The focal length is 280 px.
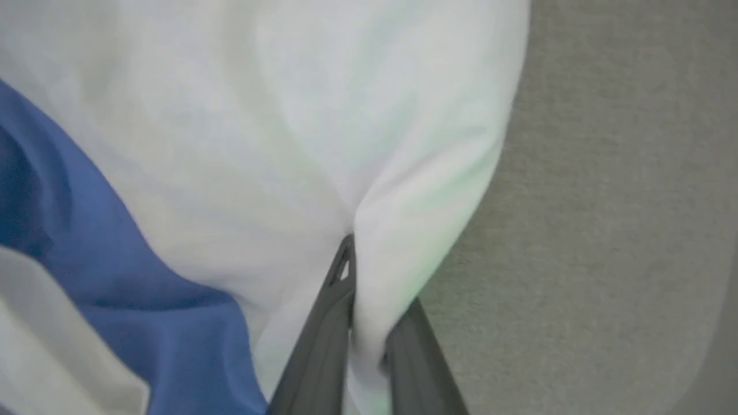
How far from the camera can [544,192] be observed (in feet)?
0.38

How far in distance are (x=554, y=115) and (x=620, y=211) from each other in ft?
0.17

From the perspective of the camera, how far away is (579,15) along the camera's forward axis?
0.11 metres

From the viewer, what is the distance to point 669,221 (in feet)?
0.39

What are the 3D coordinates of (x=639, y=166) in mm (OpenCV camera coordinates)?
(116, -17, 116)

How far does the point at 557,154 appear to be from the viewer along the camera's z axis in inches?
4.48

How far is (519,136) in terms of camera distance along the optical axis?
11.3 centimetres

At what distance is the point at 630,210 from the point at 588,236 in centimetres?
2.3

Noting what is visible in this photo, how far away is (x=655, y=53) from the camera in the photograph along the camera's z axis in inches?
4.43

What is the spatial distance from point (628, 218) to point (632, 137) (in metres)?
0.04

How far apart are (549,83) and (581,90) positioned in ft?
0.05

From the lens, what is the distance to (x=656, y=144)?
116 mm

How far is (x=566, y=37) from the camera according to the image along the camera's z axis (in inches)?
4.32

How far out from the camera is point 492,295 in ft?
0.40

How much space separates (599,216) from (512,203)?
0.04 metres

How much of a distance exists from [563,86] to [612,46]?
28 mm

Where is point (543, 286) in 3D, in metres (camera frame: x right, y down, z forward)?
(0.076, 0.035, 0.121)

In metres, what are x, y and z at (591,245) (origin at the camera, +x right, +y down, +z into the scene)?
(0.097, 0.017, 0.120)
